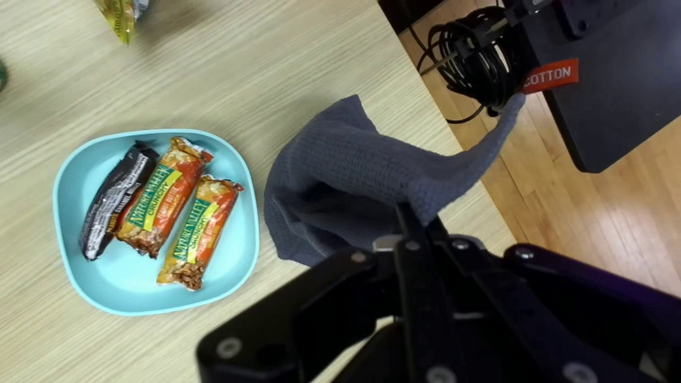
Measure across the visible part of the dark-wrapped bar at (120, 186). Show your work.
Physical size ~ 12.1 cm
Edges: (81, 252), (147, 143)
Apparent size = sqrt((147 - 81)**2 + (252 - 143)**2) = 127 px
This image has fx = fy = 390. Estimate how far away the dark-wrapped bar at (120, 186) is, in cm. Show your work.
Distance = focal length * physical size / apparent size = 390 * 12.1 / 127 = 37.2 cm
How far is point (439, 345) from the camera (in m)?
0.076
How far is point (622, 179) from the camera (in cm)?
151.5
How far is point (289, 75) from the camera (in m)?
0.442
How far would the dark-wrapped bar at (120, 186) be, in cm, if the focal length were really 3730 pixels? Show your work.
Distance = focal length * physical size / apparent size = 3730 * 12.1 / 127 = 355.4 cm
